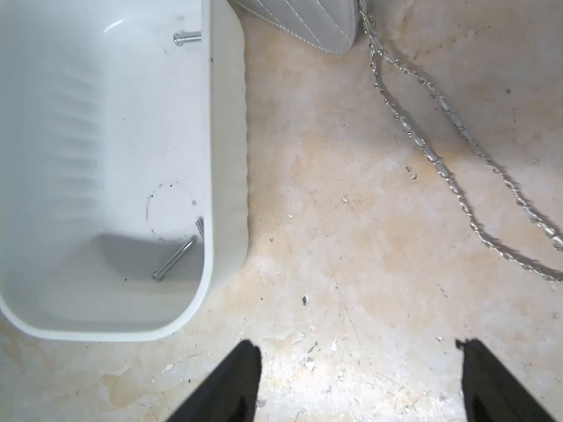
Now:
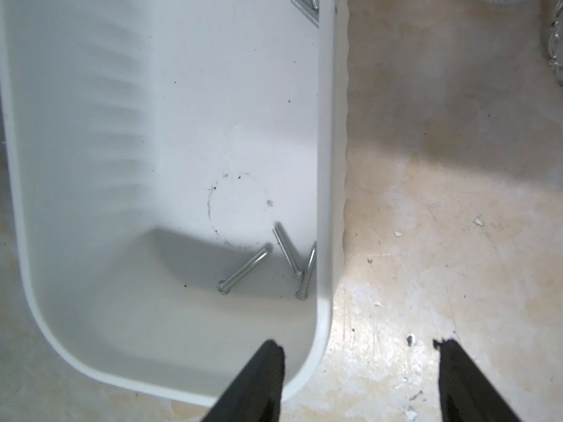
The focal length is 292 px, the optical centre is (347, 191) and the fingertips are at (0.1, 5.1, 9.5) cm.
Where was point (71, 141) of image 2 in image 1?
[36, 161]
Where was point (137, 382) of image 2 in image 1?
[73, 332]
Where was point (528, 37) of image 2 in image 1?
[363, 74]
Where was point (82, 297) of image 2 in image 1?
[34, 281]
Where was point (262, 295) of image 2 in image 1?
[188, 278]
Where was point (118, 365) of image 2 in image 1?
[59, 325]
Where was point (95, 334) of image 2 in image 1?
[43, 309]
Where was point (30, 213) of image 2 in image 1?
out of view
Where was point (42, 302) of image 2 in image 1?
[3, 286]
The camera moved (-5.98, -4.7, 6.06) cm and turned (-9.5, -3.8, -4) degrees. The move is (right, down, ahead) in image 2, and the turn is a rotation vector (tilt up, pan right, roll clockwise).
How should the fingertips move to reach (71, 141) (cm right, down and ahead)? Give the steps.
Match in image 1: (36, 161)
Lens distortion: small
With the camera's turn undone = (36, 161) rotated by (9.5, 3.8, 4) degrees = (69, 94)
Parallax in y = 94 - 141 = -47 px
Pixels from centre = 94 - 191 = -97 px
Depth = (focal length * move down - pixels from centre * move ahead) / parallax = (292 * (-4.7) - (-97) * 6.06) / (-47) = (-1372.4 - (-587.82)) / (-47) = -784.58 / (-47) = 16.7 cm
Right of the camera: about -15.9 cm
Down from the camera: about -2.7 cm
Offset = (right, down, depth) - fingertips = (-15.9, -2.7, 16.7) - (0.1, 5.1, 9.5) = (-16.0, -7.8, 7.2) cm
Between the fingers? no
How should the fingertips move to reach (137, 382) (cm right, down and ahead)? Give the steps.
Match in image 1: (73, 332)
Lens distortion: small
With the camera's turn undone = (73, 332) rotated by (9.5, 3.8, 4) degrees = (114, 254)
Parallax in y = 254 - 382 = -128 px
Pixels from centre = 254 - 191 = 63 px
Depth = (focal length * move down - pixels from centre * move ahead) / parallax = (292 * (-4.7) - 63 * 6.06) / (-128) = (-1372.4 - 381.78) / (-128) = -1754.18 / (-128) = 13.7 cm
Right of the camera: about -9.9 cm
Down from the camera: about 8.4 cm
Offset = (right, down, depth) - fingertips = (-9.9, 8.4, 13.7) - (0.1, 5.1, 9.5) = (-10.0, 3.3, 4.2) cm
Between the fingers? no
